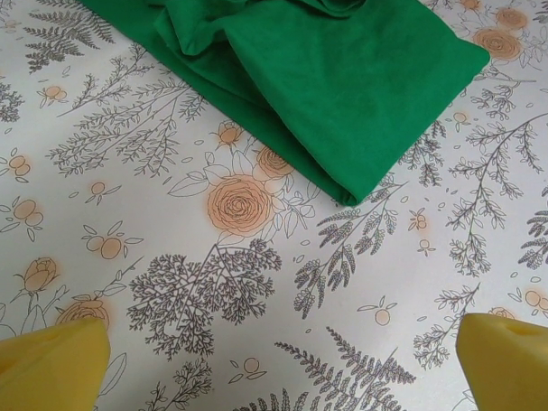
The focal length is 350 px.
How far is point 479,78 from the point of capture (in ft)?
0.893

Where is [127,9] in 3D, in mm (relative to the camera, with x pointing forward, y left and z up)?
(289, 121, 162)

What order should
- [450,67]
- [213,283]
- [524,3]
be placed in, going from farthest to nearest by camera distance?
[524,3], [450,67], [213,283]

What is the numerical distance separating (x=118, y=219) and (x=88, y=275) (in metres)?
0.035

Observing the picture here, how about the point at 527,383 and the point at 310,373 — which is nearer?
the point at 527,383

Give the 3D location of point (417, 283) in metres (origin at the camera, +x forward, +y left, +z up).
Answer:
(0.197, -0.081, -0.044)

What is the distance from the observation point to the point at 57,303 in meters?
0.186

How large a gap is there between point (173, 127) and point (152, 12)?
0.392ft

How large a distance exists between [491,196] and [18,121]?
32.0cm

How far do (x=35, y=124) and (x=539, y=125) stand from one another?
1.171ft

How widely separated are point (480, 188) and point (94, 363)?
0.761 ft

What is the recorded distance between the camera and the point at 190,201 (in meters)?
0.215

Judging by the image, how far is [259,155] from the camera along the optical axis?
9.15 inches

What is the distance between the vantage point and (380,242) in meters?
0.207

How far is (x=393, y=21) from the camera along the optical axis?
252 millimetres

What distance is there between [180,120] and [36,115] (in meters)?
0.100

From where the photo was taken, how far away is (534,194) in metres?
0.225

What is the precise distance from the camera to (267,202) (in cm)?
21.7

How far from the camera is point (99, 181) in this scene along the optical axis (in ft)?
0.722

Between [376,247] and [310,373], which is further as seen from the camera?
[376,247]

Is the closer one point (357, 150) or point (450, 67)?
point (357, 150)

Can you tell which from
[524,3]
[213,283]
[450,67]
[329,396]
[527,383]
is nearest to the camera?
[527,383]

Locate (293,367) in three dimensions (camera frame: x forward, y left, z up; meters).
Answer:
(0.176, -0.010, -0.081)
